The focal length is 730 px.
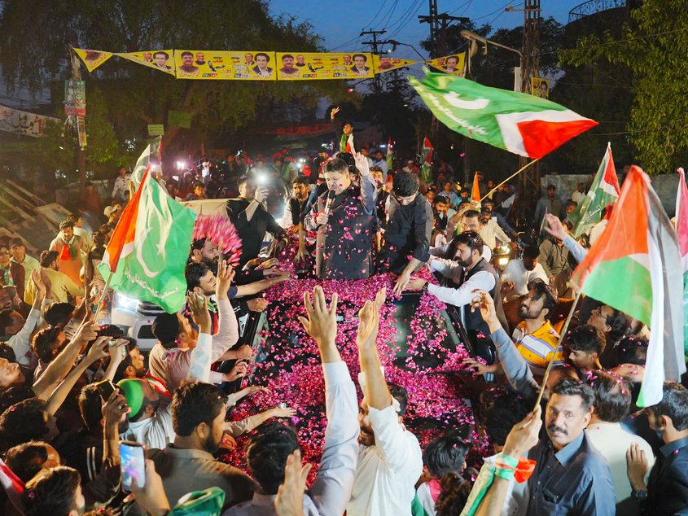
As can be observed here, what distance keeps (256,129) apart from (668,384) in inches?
1624

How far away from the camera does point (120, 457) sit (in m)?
3.50

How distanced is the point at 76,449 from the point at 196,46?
2514 cm

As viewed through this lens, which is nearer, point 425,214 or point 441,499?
point 441,499

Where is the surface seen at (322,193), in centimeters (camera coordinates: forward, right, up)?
(701, -20, 62)

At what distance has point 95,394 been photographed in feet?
15.2

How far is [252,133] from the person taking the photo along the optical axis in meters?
42.8

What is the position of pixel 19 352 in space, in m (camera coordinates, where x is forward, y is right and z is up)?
(6.53, -2.90, -0.84)

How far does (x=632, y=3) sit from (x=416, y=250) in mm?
26319

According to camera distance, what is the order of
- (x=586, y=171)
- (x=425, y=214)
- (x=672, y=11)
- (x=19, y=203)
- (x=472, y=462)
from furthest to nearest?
(x=586, y=171) → (x=19, y=203) → (x=672, y=11) → (x=425, y=214) → (x=472, y=462)

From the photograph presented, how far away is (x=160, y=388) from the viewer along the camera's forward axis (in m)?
4.82

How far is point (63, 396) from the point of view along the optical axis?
188 inches

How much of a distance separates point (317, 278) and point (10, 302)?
380cm

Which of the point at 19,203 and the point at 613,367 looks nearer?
the point at 613,367

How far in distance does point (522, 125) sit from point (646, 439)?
2497 millimetres

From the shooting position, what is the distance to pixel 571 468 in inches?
140

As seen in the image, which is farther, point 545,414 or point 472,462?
point 472,462

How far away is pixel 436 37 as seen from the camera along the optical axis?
41.5 metres

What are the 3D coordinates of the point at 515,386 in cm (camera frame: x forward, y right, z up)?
(479, 114, -85)

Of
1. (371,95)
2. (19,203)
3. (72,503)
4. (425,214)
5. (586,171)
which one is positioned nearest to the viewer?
(72,503)

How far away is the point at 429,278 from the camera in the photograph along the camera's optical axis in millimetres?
5975

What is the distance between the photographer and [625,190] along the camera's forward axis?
419 cm

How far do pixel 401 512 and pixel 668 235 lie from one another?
2179mm
